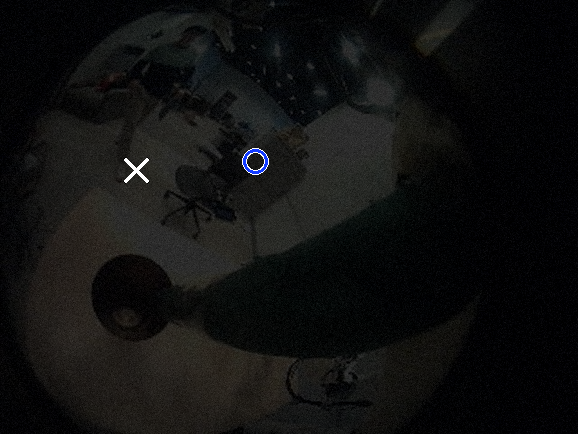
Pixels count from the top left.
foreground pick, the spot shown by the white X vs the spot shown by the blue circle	The spot shown by the white X.
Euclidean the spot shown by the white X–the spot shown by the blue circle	1.67 m.
